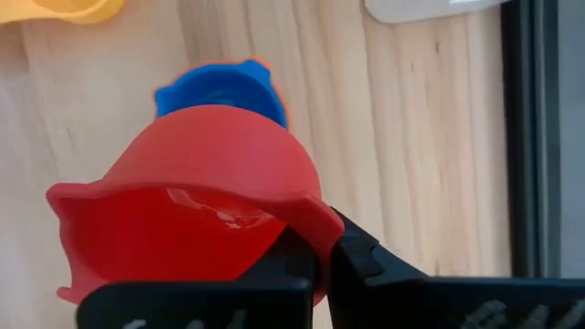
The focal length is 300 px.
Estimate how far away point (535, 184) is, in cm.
28.4
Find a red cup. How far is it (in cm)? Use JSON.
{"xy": [184, 215], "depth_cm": 12.5}
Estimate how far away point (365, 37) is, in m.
0.25
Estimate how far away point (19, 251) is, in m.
0.23
